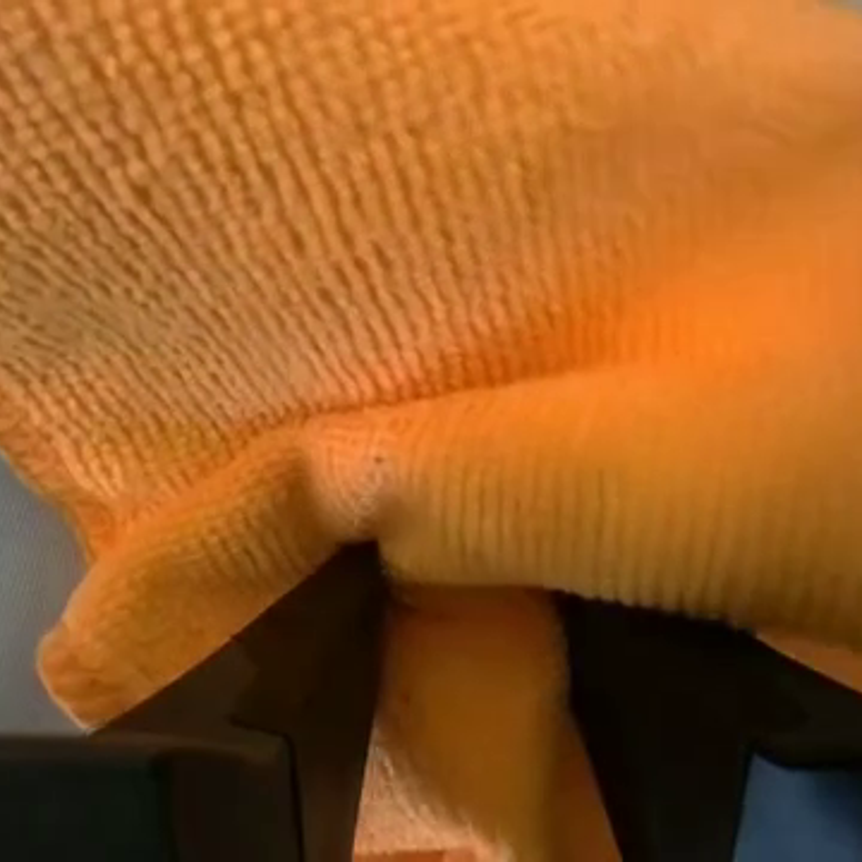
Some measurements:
The gripper must shift which way to line up with the orange towel at (343, 480), left or right?
[1] left
[2] right
Answer: [1] left
